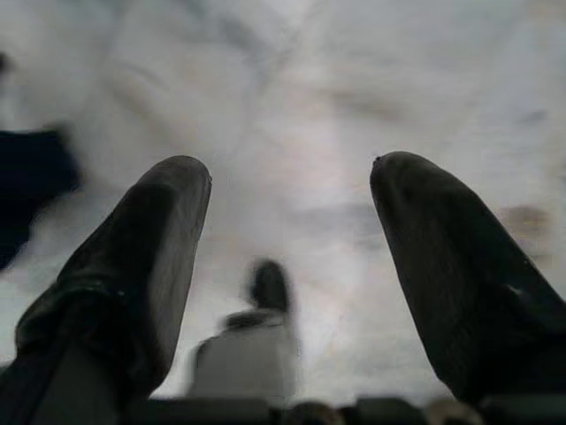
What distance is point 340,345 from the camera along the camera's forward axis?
0.618 m

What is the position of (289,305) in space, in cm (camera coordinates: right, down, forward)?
(0.9, 16.9, 61.0)

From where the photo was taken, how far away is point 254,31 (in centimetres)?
61.1

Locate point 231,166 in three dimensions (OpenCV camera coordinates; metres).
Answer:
(-0.092, -0.070, 0.617)

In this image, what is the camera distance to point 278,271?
2.028ft

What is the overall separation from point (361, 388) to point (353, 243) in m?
0.260

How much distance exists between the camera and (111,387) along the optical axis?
6.4 centimetres

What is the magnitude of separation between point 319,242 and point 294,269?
6.4 centimetres

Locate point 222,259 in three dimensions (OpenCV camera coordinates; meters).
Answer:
(-0.108, 0.093, 0.620)

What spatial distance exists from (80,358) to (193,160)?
0.055 meters

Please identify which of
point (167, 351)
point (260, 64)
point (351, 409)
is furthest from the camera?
point (260, 64)

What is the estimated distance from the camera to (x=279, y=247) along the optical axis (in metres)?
0.619

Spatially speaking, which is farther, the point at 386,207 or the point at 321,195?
the point at 321,195

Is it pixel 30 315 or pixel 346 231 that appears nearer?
pixel 30 315

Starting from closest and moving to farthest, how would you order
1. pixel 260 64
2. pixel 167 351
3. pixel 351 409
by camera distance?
pixel 351 409
pixel 167 351
pixel 260 64

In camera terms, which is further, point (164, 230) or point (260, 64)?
point (260, 64)

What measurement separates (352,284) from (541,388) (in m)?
0.571

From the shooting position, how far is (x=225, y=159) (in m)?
0.617

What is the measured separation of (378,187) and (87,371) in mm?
76

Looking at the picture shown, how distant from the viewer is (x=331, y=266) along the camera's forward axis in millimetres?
618

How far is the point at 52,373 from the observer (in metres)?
0.053

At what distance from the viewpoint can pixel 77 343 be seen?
0.195ft
